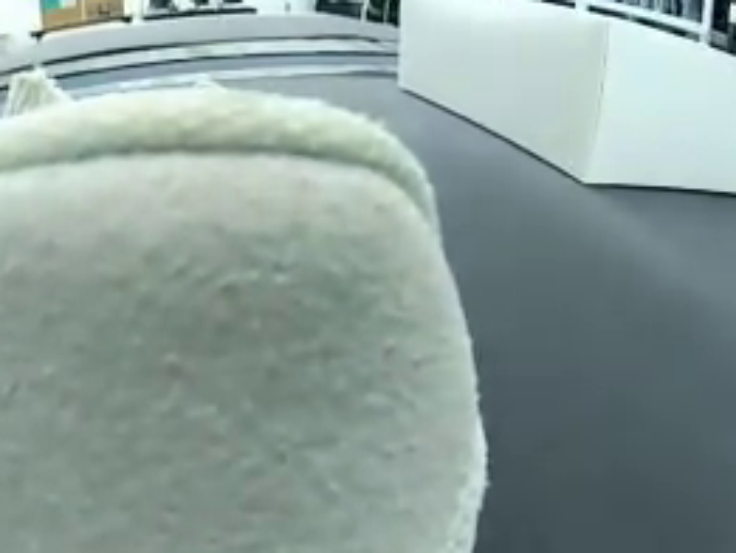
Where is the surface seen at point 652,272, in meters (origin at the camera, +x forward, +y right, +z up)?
(0.338, 0.177, 0.011)

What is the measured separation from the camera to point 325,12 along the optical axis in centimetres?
366.6

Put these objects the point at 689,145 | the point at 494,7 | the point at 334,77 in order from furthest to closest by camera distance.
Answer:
1. the point at 334,77
2. the point at 494,7
3. the point at 689,145

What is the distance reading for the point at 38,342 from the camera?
0.154 ft

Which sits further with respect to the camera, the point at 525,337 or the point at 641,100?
the point at 641,100

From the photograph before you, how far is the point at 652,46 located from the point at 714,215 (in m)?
0.154

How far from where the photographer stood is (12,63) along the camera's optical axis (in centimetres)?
134.0

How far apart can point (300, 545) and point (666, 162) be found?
537 millimetres

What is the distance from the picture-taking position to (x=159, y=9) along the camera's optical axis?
359.6cm

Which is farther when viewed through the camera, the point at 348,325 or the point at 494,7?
the point at 494,7

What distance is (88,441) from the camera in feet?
0.156

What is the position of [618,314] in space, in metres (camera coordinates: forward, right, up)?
(0.285, 0.129, -0.014)

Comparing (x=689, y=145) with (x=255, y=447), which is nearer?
(x=255, y=447)

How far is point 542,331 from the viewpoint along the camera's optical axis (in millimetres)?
262

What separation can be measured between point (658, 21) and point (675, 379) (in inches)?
141.98

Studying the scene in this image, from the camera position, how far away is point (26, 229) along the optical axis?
47 mm

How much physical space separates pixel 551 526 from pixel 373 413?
13.7cm

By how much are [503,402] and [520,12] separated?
1.363 ft

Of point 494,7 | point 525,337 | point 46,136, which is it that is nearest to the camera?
point 46,136

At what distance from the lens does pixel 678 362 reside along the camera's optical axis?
25.4cm

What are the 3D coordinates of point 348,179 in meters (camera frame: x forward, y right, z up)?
(0.056, -0.002, 0.009)

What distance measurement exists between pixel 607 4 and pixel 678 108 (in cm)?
364.3

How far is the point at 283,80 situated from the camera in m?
0.789
